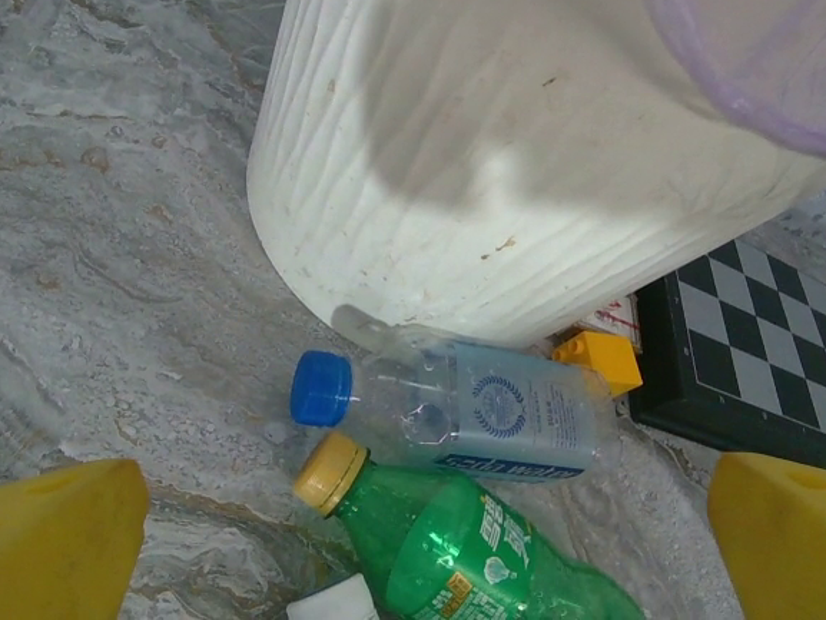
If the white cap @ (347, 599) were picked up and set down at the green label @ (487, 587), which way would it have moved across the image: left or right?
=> right
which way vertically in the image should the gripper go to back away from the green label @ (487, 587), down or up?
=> up
